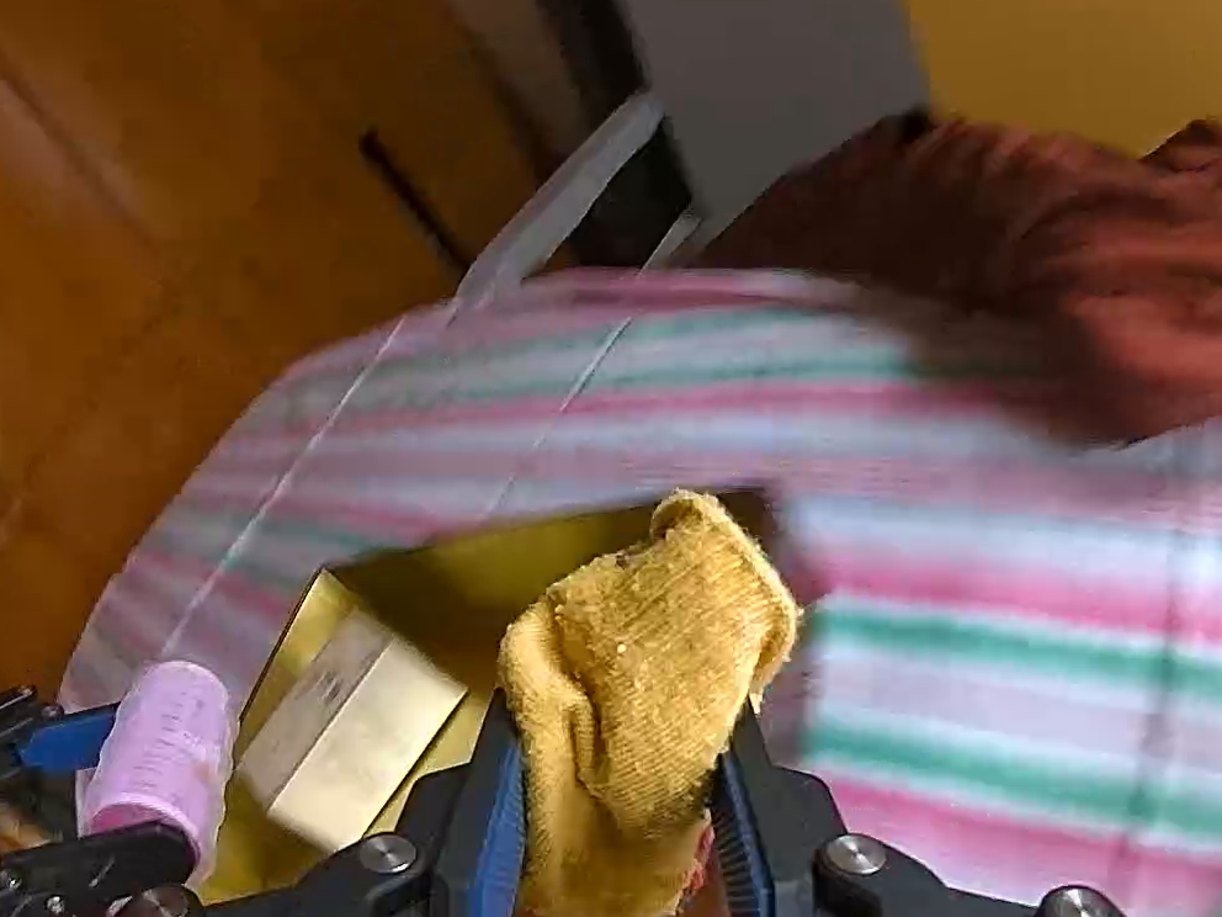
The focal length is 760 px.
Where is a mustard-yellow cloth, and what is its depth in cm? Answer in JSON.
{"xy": [647, 695], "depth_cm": 10.4}
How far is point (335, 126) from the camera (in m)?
1.08
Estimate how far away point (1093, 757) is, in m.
0.19
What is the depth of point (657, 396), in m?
0.43
